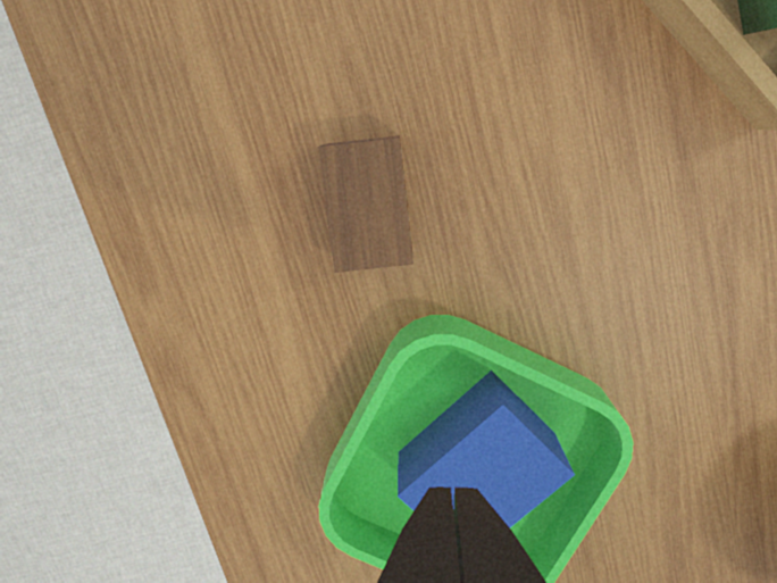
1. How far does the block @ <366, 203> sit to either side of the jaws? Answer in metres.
0.028 metres to the left to line up with the block @ <366, 203>.
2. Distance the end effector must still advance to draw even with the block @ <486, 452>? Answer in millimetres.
About 97 millimetres.
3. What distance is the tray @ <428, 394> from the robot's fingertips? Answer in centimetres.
Distance is 13.6 centimetres.
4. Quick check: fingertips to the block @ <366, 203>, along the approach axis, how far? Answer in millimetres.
About 112 millimetres along the axis.
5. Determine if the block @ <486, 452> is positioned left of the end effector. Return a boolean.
false
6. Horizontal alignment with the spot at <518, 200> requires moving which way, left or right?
From what I can see, right.
